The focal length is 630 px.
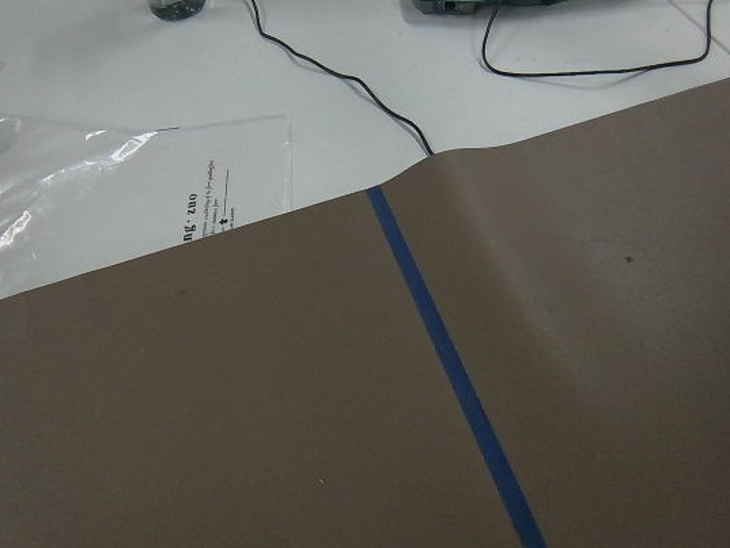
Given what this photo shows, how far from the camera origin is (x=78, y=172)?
602 mm

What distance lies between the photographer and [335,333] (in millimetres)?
357

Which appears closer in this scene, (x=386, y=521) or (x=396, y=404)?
(x=386, y=521)

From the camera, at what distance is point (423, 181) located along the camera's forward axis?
41.3 cm

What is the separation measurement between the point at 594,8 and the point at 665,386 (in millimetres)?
524

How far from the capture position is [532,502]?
0.942ft

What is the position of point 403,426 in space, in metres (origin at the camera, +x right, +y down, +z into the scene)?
(0.019, 0.077, 0.318)

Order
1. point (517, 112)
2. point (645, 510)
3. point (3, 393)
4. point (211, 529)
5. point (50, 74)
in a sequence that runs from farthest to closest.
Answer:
point (50, 74), point (517, 112), point (3, 393), point (211, 529), point (645, 510)

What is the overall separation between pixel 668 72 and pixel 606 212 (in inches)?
12.55

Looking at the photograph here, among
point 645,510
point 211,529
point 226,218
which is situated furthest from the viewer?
point 226,218

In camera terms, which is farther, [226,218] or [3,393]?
[226,218]

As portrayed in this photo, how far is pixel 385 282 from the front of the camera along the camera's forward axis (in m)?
0.374

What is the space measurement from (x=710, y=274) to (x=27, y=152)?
58.1 cm

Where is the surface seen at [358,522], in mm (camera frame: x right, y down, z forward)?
(-3, 116, 292)

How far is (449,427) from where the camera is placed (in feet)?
1.032

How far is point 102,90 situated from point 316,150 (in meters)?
0.272

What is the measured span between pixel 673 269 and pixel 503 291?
3.80 inches

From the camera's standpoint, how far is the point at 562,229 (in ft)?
1.252

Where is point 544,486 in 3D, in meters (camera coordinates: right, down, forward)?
(0.084, 0.099, 0.291)

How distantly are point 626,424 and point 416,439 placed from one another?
0.103 metres

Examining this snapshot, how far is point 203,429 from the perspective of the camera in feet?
1.087

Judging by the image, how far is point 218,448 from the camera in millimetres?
324

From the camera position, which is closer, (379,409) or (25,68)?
(379,409)
